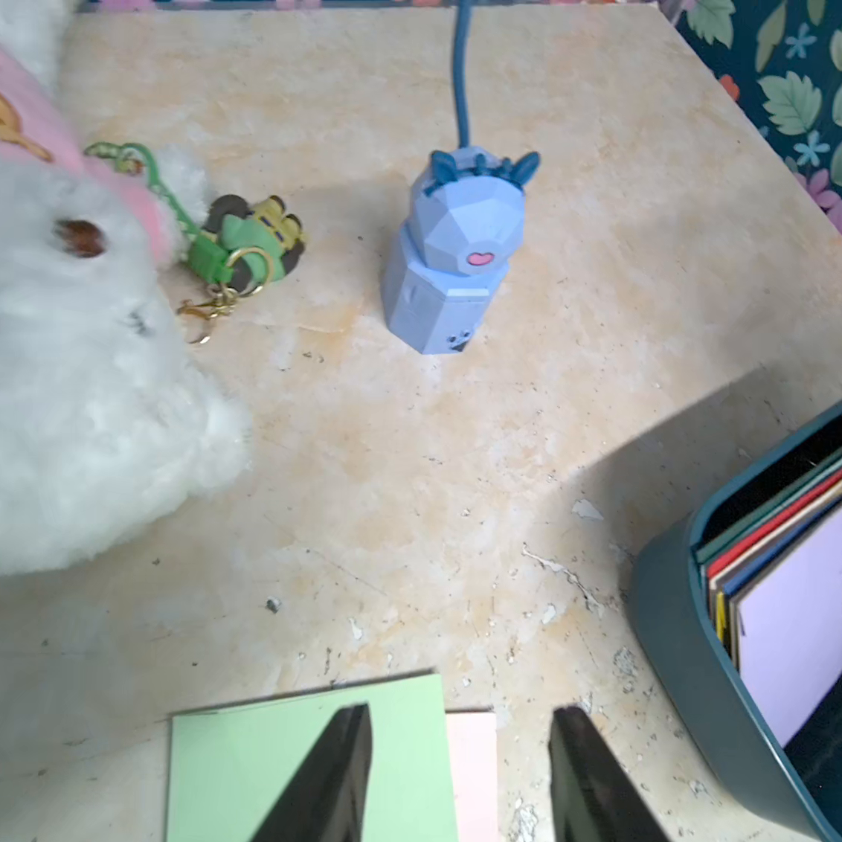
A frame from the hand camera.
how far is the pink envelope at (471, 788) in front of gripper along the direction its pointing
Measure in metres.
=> 0.072 metres
